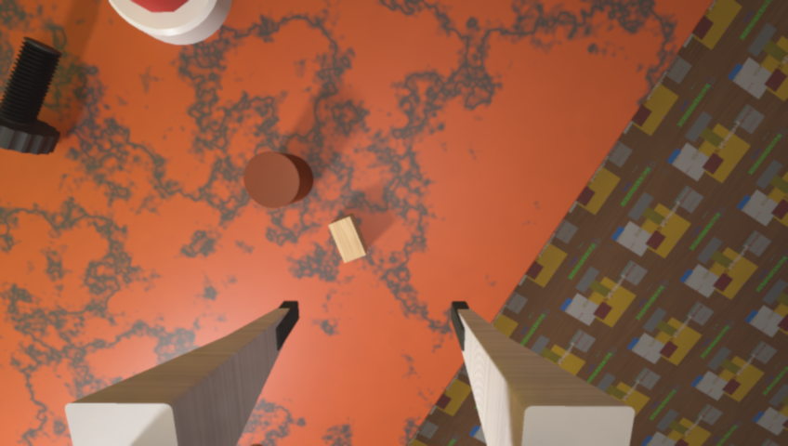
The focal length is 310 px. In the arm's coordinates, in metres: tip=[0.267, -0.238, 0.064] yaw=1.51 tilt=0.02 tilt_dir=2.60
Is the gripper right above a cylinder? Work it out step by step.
Cylinder: pixel (277, 179)
Spot straight below the gripper: (383, 243)
Gap right in the picture ≈ -0.076 m
Gap up in the picture ≈ 0.057 m
Picture right, in the arm's axes = (cos(yaw), sin(yaw)) = (cos(1.51), sin(1.51)) = (0.061, 0.998)
Picture up, in the arm's axes = (-sin(yaw), cos(yaw)) = (-0.998, 0.061)
Move = gap right × picture right + gap up × picture up = -0.076 × (0.061, 0.998) + 0.057 × (-0.998, 0.061) = (-0.062, -0.072) m
Target = tip + move = (0.267, -0.238) + (-0.062, -0.072) = (0.205, -0.310) m
Length of the move = √((-0.062)² + (-0.072)²) = 0.095 m
Lined up (within 0.02 m)? 0.095 ≥ 0.02, so no
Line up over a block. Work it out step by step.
Block: pixel (348, 238)
Spot straight below the gripper: (383, 243)
Gap right in the picture ≈ -0.028 m
Gap up in the picture ≈ 0.009 m
Picture right, in the arm's axes = (cos(yaw), sin(yaw)) = (cos(1.51), sin(1.51)) = (0.061, 0.998)
Picture up, in the arm's axes = (-sin(yaw), cos(yaw)) = (-0.998, 0.061)
Move = gap right × picture right + gap up × picture up = -0.028 × (0.061, 0.998) + 0.009 × (-0.998, 0.061) = (-0.011, -0.027) m
Target = tip + move = (0.267, -0.238) + (-0.011, -0.027) = (0.256, -0.265) m
Length of the move = √((-0.011)² + (-0.027)²) = 0.029 m
Lined up already (within 0.02 m)? 0.029 ≥ 0.02, so no
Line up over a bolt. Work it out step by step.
Bolt: pixel (29, 100)
Spot straight below the gripper: (383, 243)
Gap right in the picture ≈ -0.261 m
Gap up in the picture ≈ 0.113 m
Picture right, in the arm's axes = (cos(yaw), sin(yaw)) = (cos(1.51), sin(1.51)) = (0.061, 0.998)
Picture up, in the arm's axes = (-sin(yaw), cos(yaw)) = (-0.998, 0.061)
Move = gap right × picture right + gap up × picture up = -0.261 × (0.061, 0.998) + 0.113 × (-0.998, 0.061) = (-0.129, -0.254) m
Target = tip + move = (0.267, -0.238) + (-0.129, -0.254) = (0.138, -0.492) m
Length of the move = √((-0.129)² + (-0.254)²) = 0.285 m
Lined up already (within 0.02 m)? 0.285 ≥ 0.02, so no
